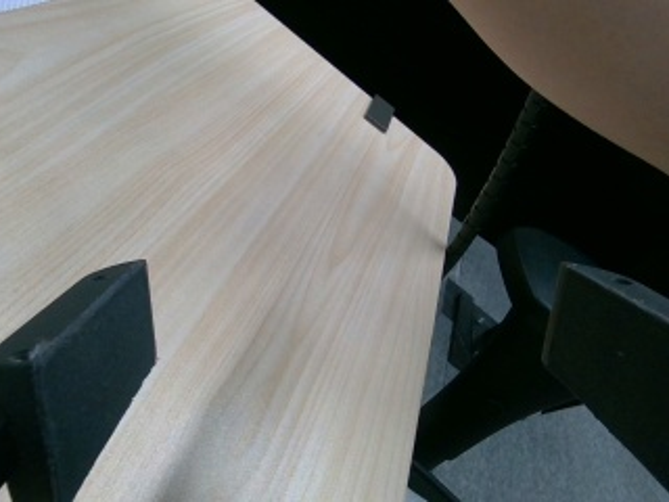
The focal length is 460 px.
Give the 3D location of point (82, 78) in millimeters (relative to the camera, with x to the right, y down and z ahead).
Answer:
(-117, -80, 204)

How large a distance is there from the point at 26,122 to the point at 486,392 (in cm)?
38.2

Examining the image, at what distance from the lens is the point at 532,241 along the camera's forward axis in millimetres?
340

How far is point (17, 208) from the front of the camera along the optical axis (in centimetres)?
15.2

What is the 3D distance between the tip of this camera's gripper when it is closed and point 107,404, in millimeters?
60

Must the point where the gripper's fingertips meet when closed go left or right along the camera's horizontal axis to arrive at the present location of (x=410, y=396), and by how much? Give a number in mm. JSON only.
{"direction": "right", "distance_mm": 31}

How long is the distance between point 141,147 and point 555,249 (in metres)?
0.295

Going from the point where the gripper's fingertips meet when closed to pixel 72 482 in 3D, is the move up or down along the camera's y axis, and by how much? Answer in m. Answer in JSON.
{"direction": "down", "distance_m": 0.027}

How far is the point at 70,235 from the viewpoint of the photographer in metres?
0.158

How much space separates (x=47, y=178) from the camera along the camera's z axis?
0.540 ft

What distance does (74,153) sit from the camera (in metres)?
0.178

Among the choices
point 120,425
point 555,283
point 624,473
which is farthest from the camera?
point 624,473

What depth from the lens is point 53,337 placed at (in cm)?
6.0

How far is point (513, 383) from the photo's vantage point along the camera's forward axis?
1.248ft

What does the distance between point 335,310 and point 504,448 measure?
44.99 inches

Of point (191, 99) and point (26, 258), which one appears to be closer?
point (26, 258)

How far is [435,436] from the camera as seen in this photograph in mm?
452

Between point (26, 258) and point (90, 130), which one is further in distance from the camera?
point (90, 130)

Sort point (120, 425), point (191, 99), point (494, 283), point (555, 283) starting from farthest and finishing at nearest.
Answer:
1. point (494, 283)
2. point (555, 283)
3. point (191, 99)
4. point (120, 425)

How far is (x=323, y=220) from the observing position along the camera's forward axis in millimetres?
247

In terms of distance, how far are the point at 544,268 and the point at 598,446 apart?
4.532 ft

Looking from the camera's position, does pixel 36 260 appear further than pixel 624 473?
No

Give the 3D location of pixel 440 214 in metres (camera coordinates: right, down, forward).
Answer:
(0.074, -0.026, 0.327)

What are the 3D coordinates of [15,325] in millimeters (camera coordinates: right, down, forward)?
(-97, 23, 132)

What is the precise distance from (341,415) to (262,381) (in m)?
0.037

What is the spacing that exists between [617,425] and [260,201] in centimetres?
17.9

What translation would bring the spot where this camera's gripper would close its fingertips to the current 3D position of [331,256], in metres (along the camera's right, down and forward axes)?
(-0.005, -0.005, 0.120)
